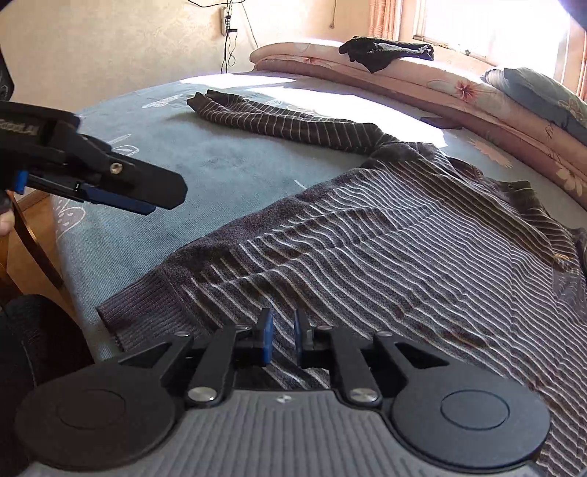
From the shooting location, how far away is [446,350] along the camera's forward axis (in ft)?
0.55

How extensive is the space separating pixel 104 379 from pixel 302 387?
12.4cm

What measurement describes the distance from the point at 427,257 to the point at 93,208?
38.8 cm

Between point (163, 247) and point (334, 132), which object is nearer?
point (163, 247)

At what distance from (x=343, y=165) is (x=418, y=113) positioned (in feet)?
1.92

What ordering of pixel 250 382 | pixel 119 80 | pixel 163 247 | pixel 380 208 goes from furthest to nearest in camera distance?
1. pixel 119 80
2. pixel 380 208
3. pixel 163 247
4. pixel 250 382

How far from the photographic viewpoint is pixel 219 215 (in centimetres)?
27.2

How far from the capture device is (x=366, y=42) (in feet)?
2.40

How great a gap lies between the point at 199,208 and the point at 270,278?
12.8cm

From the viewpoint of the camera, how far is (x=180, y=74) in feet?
4.40

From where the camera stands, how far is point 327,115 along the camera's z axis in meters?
0.55

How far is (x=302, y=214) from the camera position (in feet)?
0.88

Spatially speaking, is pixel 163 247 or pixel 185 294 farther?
pixel 163 247

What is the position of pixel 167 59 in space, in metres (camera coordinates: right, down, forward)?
(-0.696, -1.151, 1.228)

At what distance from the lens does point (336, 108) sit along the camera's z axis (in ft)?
1.97

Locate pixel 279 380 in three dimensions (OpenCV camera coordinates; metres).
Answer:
(-0.003, 0.078, 0.154)

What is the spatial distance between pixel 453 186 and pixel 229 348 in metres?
0.38

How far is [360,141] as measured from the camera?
0.38 metres

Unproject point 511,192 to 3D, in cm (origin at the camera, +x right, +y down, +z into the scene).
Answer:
(40.9, -10.8, 35.5)

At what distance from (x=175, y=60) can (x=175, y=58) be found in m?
0.02

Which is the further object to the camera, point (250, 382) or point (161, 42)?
point (161, 42)

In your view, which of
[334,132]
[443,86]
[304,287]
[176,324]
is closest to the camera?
[176,324]

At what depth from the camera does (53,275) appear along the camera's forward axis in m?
0.71
